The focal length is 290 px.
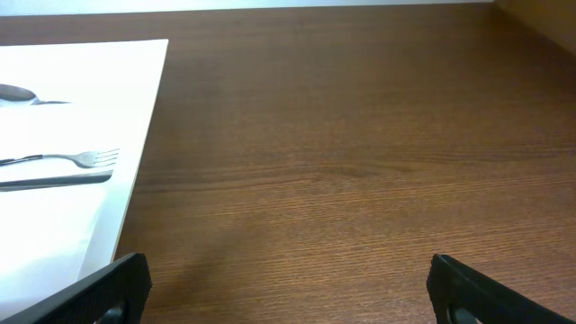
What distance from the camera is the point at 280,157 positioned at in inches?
11.83

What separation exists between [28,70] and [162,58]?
15.8 cm

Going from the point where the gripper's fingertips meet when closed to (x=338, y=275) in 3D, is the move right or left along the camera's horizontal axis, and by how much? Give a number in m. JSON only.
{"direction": "right", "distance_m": 0.041}

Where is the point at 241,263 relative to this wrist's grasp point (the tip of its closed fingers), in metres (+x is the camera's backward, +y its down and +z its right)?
(-0.131, 0.044, -0.034)

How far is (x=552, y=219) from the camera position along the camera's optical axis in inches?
10.26

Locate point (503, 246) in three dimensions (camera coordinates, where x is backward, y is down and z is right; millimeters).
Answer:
(-242, 71, 183)

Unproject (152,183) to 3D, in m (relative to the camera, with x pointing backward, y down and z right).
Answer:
(-0.274, 0.021, -0.125)

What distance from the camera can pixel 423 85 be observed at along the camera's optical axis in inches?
15.56

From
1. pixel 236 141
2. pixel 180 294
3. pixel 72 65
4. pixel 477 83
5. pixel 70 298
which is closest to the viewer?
pixel 70 298

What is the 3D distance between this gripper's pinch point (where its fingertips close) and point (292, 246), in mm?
146

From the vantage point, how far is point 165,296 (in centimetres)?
20.8

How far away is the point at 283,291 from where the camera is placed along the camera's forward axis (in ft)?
0.70

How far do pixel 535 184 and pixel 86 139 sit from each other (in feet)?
1.51

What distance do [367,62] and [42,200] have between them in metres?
0.42

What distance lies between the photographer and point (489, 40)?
49.2 cm

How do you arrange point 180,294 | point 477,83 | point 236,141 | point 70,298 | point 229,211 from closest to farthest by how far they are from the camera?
point 70,298 < point 180,294 < point 229,211 < point 236,141 < point 477,83

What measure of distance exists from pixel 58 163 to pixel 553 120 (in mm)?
559

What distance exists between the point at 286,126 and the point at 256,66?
133 mm

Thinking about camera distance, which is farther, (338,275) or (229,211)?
(229,211)

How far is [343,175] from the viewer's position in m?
0.29

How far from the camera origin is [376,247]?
238 mm

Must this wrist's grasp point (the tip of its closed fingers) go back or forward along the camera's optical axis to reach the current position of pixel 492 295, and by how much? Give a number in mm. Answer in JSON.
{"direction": "back", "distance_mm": 29}

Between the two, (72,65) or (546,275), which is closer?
(546,275)

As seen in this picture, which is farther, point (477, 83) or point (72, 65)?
point (477, 83)

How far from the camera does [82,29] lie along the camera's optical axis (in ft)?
1.56

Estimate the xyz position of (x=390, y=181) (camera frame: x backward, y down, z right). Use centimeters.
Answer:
(-28.4, 2.0, 10.2)

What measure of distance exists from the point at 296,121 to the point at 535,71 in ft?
1.25
